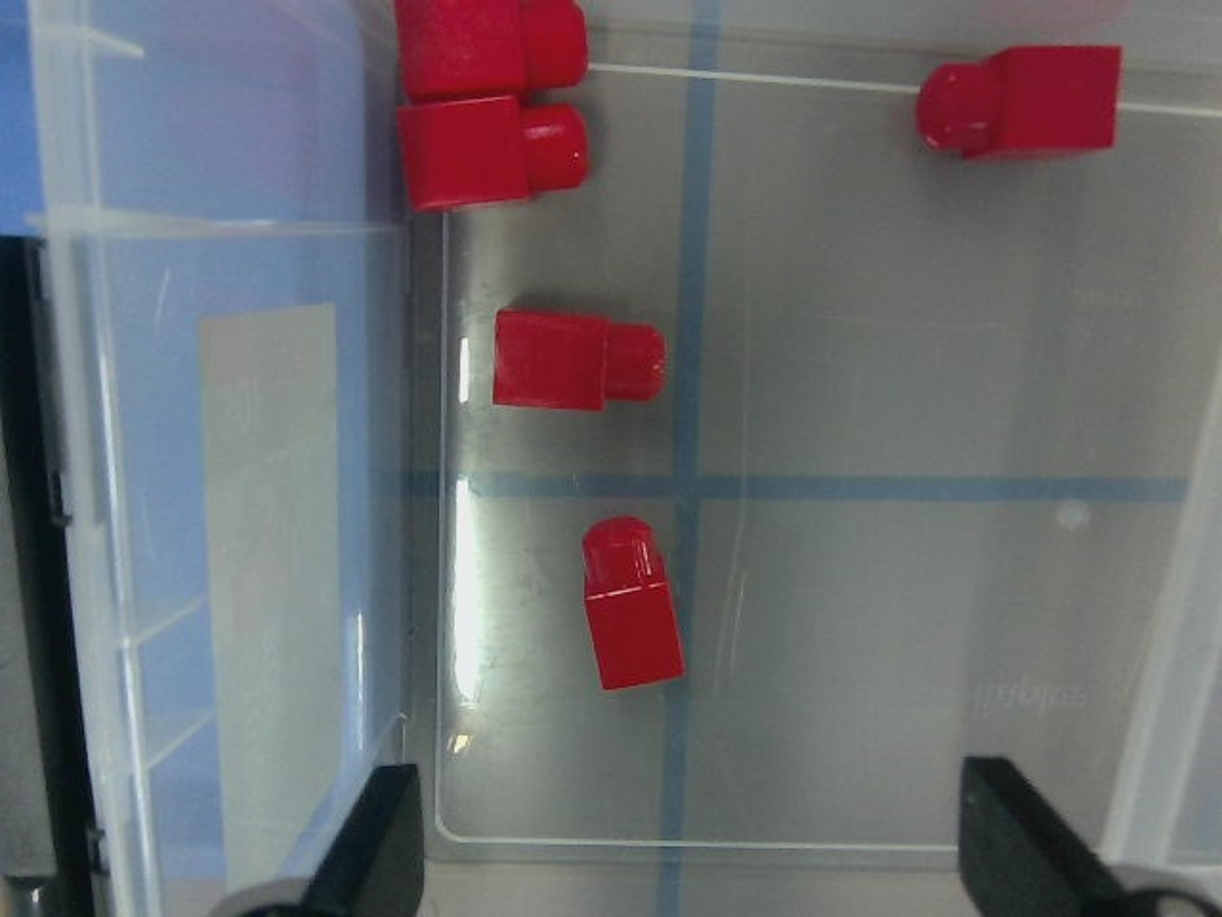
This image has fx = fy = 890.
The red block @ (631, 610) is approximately 3.0 cm in width.
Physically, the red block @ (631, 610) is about 6.0 cm in length.
